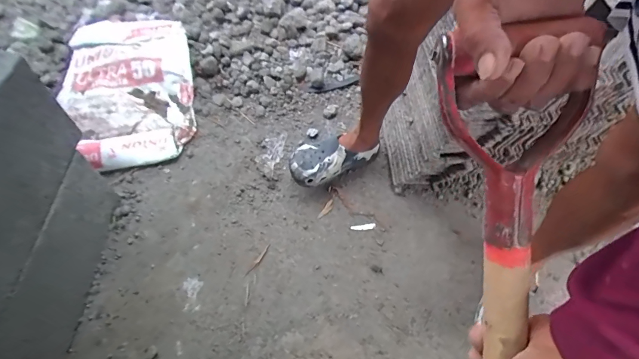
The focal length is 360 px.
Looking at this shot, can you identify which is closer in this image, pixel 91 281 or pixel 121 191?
pixel 91 281

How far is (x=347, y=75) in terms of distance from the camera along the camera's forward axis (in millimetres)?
1196

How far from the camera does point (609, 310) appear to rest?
0.269 meters

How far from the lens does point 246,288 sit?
79.9 cm

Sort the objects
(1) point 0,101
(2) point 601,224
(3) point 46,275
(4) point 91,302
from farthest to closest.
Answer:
(4) point 91,302, (3) point 46,275, (1) point 0,101, (2) point 601,224

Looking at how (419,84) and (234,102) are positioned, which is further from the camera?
(234,102)

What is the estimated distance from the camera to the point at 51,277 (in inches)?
27.54

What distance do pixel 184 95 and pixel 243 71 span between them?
0.214 meters

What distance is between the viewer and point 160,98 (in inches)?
43.62

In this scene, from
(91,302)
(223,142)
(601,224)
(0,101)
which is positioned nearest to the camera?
(601,224)

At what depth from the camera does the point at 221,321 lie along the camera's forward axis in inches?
30.41

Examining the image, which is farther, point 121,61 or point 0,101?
point 121,61

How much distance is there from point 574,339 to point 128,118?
1137 mm

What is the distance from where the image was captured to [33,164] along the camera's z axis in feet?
2.092

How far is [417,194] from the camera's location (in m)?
0.911

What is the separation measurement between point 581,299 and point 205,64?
3.925 feet

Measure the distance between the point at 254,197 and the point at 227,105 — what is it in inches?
14.07

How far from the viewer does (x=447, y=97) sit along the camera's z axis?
0.269 metres

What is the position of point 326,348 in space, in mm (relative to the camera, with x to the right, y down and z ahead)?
(14, 355, 748)

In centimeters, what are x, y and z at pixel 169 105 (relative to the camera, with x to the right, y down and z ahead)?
(-45.4, -22.5, 107.9)

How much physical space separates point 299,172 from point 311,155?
0.070 metres

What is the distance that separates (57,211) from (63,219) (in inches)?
1.10

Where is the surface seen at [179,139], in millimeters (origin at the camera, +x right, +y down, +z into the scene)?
(-403, -116, 1027)
